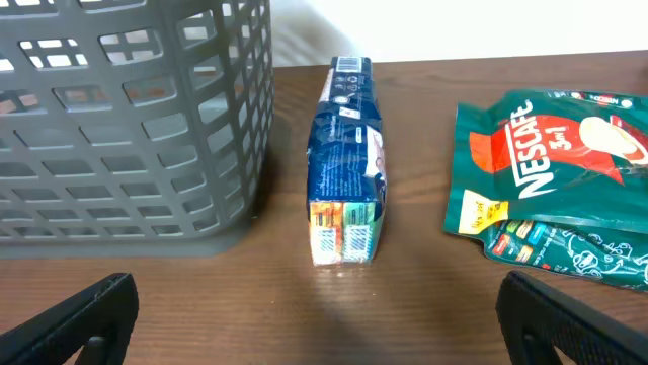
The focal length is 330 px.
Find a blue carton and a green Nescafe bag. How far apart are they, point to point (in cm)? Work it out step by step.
Blue carton: pixel (346, 172), depth ≈ 25.0 cm
Green Nescafe bag: pixel (557, 193), depth ≈ 24.1 cm
Gap across the image ≈ 15.7 cm
Depth gap = 25.0 - 24.1 = 0.9 cm
Total distance = sqrt(gap across the image^2 + depth gap^2) = sqrt(15.7^2 + 0.9^2) = 15.7 cm
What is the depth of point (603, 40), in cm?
55.0
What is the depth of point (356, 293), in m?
0.256
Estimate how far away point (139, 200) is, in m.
0.221
